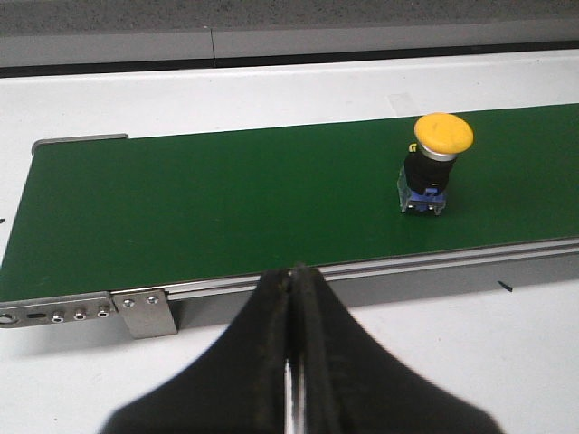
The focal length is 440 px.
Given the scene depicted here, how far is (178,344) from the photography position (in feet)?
1.126

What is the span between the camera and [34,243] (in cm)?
31.6

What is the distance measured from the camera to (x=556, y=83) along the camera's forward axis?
0.585 m

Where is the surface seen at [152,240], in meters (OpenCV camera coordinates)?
(-0.100, 0.031, 0.322)

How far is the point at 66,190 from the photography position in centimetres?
34.9

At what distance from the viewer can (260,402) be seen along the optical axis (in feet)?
0.200

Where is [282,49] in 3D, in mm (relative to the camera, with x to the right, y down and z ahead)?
(-10, -192, 579)

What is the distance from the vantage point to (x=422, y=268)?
13.17 inches

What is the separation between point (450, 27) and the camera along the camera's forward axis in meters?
0.587

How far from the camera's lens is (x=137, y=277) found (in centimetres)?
30.2

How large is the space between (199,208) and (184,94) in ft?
0.803

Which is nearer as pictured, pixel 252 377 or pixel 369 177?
pixel 252 377

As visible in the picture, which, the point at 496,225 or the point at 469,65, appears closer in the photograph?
the point at 496,225

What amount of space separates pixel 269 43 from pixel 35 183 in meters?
0.334

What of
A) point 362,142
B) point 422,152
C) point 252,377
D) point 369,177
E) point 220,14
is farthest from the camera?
point 220,14

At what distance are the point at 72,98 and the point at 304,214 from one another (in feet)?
1.144

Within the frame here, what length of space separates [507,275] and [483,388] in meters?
0.109

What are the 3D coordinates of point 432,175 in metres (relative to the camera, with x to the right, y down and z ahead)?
(0.100, -0.015, 0.311)

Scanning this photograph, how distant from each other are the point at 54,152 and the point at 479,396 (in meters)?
0.385

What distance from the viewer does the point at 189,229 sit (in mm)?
329

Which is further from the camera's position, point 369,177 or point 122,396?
point 369,177

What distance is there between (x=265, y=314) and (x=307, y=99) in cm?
47.7

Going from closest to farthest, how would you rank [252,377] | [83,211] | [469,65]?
[252,377] → [83,211] → [469,65]
